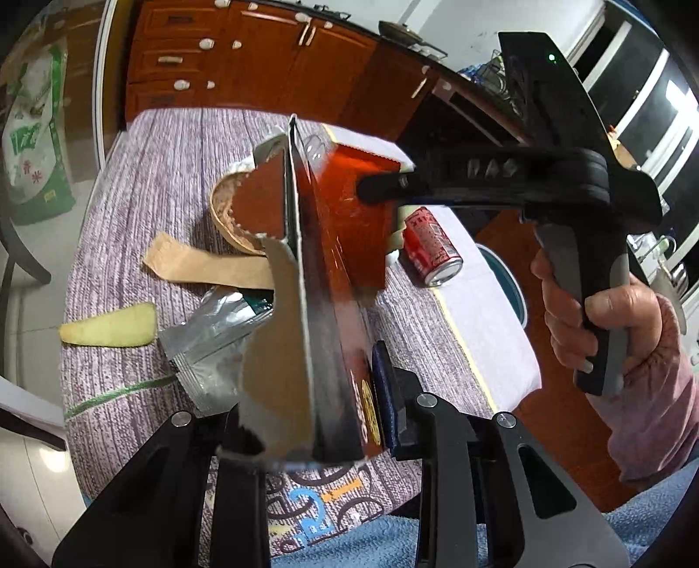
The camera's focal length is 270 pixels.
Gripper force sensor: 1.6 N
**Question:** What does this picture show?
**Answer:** A person holds a black gripper tool over a cluttered kitchen table, with a torn piece of packaging held up in front of the camera.

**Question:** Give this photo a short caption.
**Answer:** Gripper holding torn packaging in a kitchen

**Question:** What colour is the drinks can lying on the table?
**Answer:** The can is red.

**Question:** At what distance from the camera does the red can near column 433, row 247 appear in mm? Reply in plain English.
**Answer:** Seen from the camera, the red can near column 433, row 247 lies at a depth of 297 mm.

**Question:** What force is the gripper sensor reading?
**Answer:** 1.6 N

